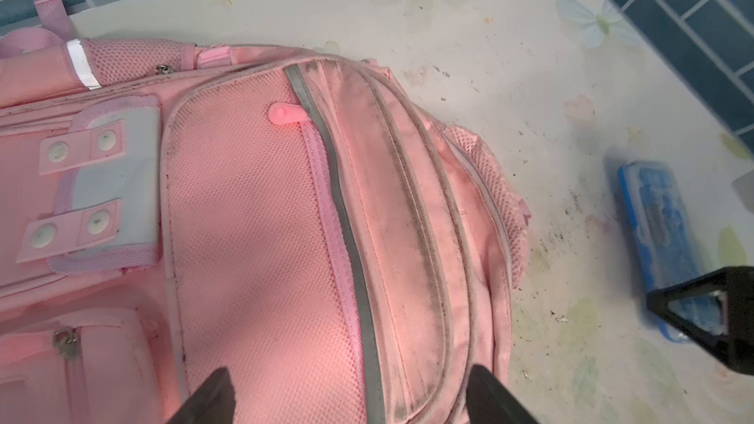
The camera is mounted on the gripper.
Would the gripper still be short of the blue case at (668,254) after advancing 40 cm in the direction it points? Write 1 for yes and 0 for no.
0
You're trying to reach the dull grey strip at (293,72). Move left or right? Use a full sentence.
With respect to the fingers, the dull grey strip at (293,72) is located on the left.
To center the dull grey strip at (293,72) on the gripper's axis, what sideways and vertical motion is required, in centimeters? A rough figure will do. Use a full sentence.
To line the gripper up with the dull grey strip at (293,72) in its own frame, it should move 3 cm left and 6 cm up.
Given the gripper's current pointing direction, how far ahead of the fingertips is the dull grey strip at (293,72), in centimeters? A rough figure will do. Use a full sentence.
Depth-wise, along the approach, the dull grey strip at (293,72) lies in front of the fingers by 18 cm.
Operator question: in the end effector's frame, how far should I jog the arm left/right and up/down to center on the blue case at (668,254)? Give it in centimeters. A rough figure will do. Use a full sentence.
The alignment correction needed for the blue case at (668,254) in the gripper's own frame is 31 cm right and 10 cm down.
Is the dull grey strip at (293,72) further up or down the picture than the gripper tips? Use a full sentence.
The dull grey strip at (293,72) is further up in the picture.
